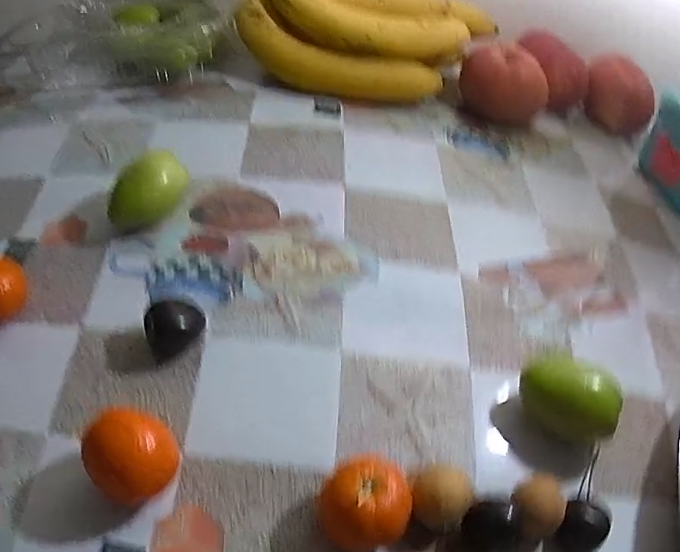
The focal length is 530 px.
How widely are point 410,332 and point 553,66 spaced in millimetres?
323

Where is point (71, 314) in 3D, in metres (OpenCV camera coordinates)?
(-0.141, 0.016, 0.255)

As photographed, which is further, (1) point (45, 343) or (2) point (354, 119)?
(2) point (354, 119)

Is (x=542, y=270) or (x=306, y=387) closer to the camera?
(x=306, y=387)

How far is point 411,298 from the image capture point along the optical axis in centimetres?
28.8

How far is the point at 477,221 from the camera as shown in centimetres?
33.6

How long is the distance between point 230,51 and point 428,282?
1.009 ft

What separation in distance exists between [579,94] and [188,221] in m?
0.379

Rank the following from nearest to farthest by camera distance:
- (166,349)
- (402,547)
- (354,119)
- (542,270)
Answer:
(402,547)
(166,349)
(542,270)
(354,119)

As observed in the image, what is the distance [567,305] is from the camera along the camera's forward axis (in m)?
0.303

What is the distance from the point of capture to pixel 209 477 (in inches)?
8.19

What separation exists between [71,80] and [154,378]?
34.0cm

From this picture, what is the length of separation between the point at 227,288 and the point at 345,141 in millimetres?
156

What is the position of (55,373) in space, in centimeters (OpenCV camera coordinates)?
(-14.0, 4.5, 23.0)

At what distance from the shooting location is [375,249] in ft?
1.009

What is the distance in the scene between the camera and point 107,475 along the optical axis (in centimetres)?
17.2

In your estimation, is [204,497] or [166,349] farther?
[166,349]

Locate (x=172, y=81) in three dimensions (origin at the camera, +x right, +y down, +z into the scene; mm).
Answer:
(-132, -174, 420)

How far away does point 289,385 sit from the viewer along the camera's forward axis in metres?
0.243

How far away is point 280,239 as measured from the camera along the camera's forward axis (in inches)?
11.99

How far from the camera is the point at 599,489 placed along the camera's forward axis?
23.0cm

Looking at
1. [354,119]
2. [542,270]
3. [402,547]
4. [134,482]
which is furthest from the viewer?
[354,119]

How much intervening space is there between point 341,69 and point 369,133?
6.2 centimetres
